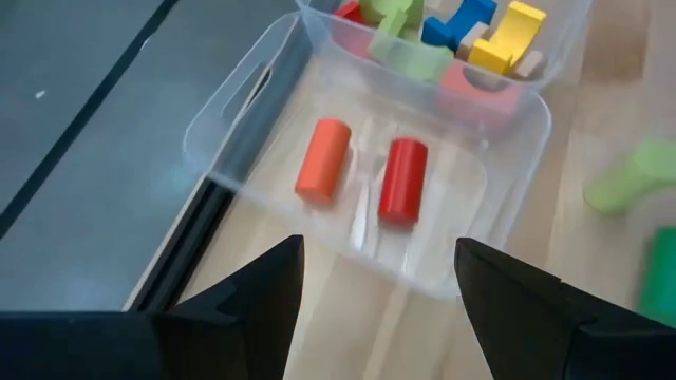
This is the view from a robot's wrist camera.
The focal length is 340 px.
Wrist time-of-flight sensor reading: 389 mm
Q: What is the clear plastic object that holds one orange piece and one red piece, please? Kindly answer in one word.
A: Container
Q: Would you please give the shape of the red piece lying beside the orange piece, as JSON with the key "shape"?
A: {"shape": "cylinder"}
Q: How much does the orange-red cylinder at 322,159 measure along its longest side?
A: 66mm.
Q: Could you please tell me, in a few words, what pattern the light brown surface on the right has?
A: Wood-like grain with planks
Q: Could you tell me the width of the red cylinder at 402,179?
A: 29mm.
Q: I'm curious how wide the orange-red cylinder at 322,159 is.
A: 30mm.
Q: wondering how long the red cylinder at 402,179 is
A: 66mm.
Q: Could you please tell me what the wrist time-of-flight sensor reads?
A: The wrist time-of-flight sensor reads 389 mm.
